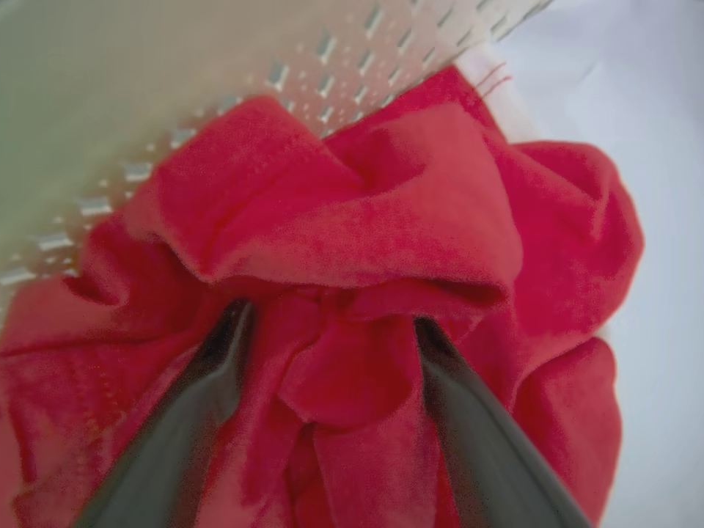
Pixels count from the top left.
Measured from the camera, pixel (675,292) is 5.7 inches away.
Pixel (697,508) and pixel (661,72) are 11.0 inches apart.
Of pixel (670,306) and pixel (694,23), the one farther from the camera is pixel (694,23).
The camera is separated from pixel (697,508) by 9.1 inches.
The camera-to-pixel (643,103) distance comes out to 9.0 inches.
